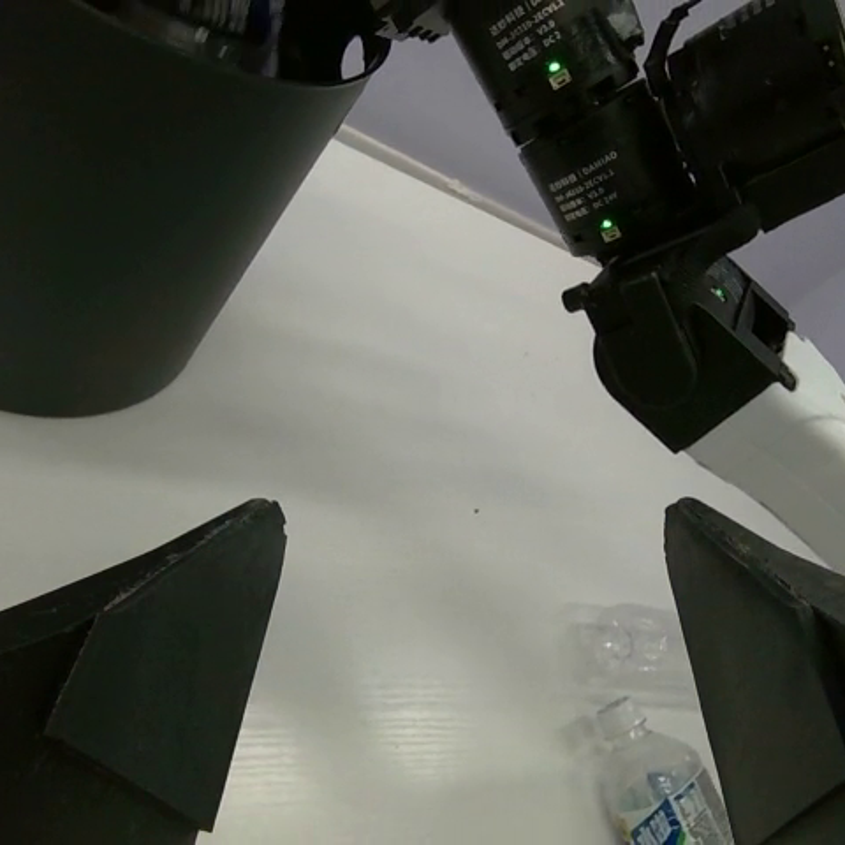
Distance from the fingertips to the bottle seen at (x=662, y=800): thirty-seven centimetres.
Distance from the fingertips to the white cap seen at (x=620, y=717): thirty-seven centimetres.
